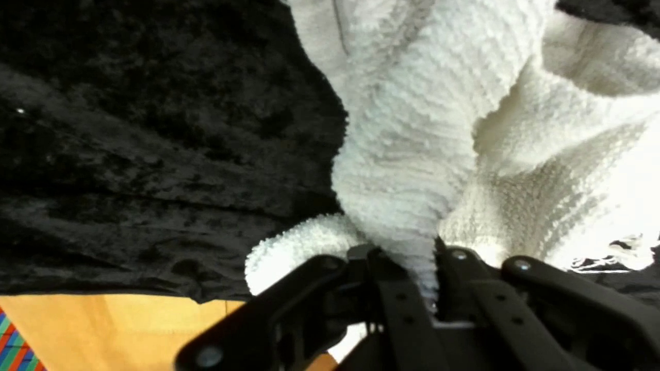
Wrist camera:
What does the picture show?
A black gripper is at a white textured cloth lying on crumpled black fabric, with a light wooden surface and a bit of multicolored pattern at the lower left.
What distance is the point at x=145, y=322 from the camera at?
~269 mm
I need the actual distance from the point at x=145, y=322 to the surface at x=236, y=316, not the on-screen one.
~213 mm
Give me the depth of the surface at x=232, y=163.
~180 mm
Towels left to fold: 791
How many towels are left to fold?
791 towels
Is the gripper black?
Yes, the gripper is black.
